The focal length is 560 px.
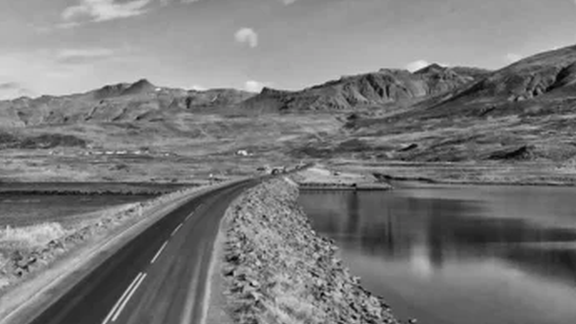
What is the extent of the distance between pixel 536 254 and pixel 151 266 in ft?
104

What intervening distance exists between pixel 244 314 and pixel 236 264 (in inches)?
385

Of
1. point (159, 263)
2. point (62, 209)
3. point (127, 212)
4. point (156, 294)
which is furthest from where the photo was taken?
point (62, 209)

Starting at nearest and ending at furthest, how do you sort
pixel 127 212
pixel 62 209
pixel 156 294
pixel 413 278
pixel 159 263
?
pixel 156 294 < pixel 159 263 < pixel 413 278 < pixel 127 212 < pixel 62 209

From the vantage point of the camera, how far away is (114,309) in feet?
70.7

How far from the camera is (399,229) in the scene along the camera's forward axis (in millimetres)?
61557

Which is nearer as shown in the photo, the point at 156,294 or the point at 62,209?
the point at 156,294

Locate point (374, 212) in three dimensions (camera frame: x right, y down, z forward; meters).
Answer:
(11.01, 6.60, 77.04)

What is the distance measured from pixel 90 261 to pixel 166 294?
986cm

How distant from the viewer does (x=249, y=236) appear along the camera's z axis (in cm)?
4104

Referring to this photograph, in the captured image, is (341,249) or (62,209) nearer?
(341,249)

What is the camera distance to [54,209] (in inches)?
2937

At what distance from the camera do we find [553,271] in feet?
137

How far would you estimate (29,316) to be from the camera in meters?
20.6

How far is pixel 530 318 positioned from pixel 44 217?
177 ft

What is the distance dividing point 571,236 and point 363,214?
2483 centimetres

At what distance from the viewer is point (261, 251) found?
1405 inches

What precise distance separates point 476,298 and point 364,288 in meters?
6.15

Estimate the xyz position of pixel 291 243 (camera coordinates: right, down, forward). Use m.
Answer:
(0.10, 6.43, 46.02)

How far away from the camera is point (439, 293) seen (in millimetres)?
35592

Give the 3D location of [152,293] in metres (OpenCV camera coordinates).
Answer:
(-5.91, 5.71, 24.38)

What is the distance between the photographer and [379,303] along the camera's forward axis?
32141 mm

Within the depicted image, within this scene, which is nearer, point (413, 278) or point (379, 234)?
point (413, 278)
